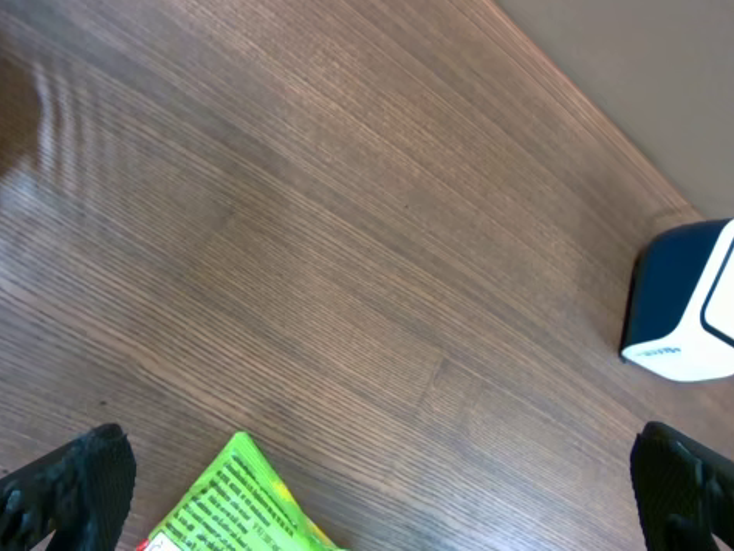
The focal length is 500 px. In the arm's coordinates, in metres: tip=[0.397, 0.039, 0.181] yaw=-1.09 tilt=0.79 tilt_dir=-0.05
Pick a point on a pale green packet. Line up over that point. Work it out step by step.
Pale green packet: pixel (237, 513)
Spot straight below the gripper: (213, 402)
Error right in the picture ≈ 0.009 m
Error up in the picture ≈ -0.048 m
Picture right, in the arm's axes = (cos(yaw), sin(yaw)) = (cos(-1.09), sin(-1.09)) = (0.462, -0.887)
Picture up, in the arm's axes = (-sin(yaw), cos(yaw)) = (0.887, 0.462)
Move = error right × picture right + error up × picture up = 0.009 × (0.462, -0.887) + (-0.048) × (0.887, 0.462) = (-0.038, -0.030) m
New position = tip + move = (0.397, 0.039) + (-0.038, -0.030) = (0.359, 0.009) m
Distance to move = √((-0.038)² + (-0.030)²) = 0.048 m
Already lined up (within 0.02 m)? 0.048 ≥ 0.02, so no
